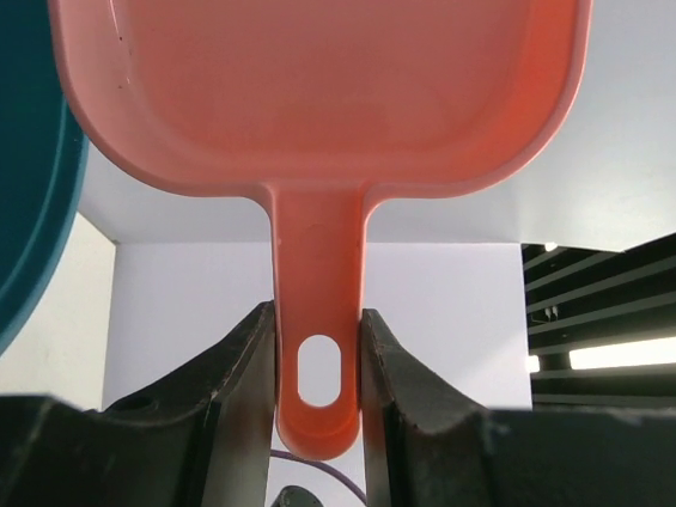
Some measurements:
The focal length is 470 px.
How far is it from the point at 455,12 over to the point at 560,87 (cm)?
Going straight from the point at 455,12 to the point at 560,87 covers 3.6cm.
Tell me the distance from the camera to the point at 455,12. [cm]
The point at 455,12 sits 13.2cm from the camera.
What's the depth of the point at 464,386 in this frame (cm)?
The z-distance from the camera to the point at 464,386 is 103.1cm.
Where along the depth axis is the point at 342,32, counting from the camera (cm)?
The depth at the point at 342,32 is 13.0cm.
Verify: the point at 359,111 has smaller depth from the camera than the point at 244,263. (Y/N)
Y
